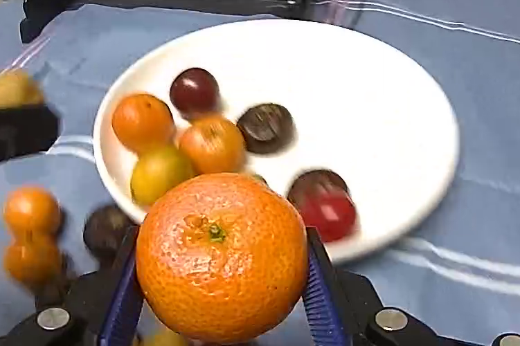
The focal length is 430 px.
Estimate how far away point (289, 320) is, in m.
0.210
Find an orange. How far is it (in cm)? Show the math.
Location: (219, 245)
Opposite edges: (136, 258), (306, 258)
Size in pixels = 306 − 136 = 170 px
True size ≈ 4.1 cm
Depth = focal length × true size ÷ size in pixels = 430 × 4.1 ÷ 170 = 10.4 cm
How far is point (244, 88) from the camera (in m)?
0.361
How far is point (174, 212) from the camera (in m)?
0.103
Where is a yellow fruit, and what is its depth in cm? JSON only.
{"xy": [12, 88], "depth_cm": 15.2}
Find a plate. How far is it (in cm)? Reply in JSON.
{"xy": [373, 117], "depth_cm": 31.5}
